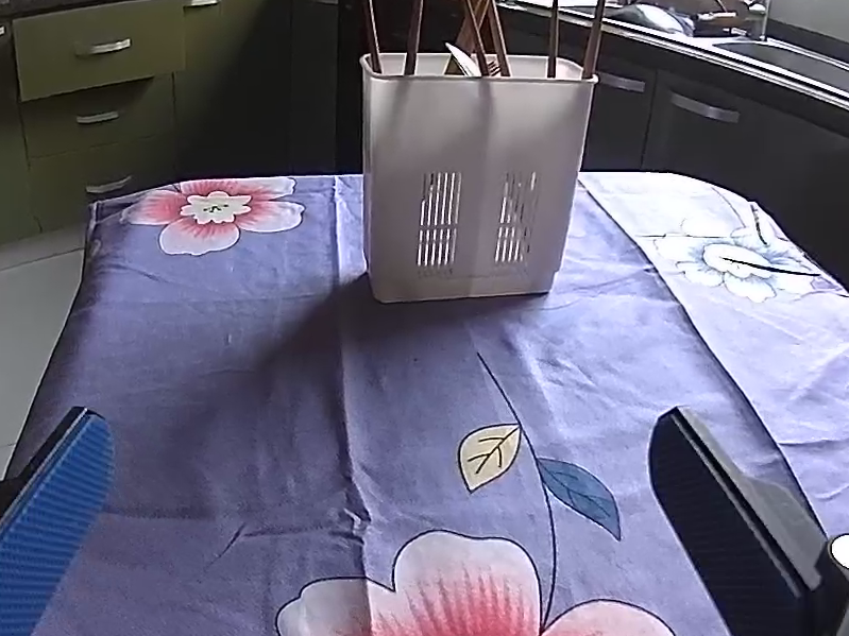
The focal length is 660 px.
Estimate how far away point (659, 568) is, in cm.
25.2
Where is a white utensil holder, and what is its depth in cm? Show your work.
Pixel: (471, 169)
Endpoints: (365, 177), (577, 174)
Apparent size = sqrt((577 - 365)**2 + (177 - 174)**2) = 212 px
Real size ~ 13.9 cm
Distance = focal length * real size / apparent size = 660 * 13.9 / 212 = 43.3 cm
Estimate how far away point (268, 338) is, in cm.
40.4
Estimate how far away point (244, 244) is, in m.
0.511
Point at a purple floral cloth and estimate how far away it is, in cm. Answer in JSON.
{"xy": [383, 600], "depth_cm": 24.3}
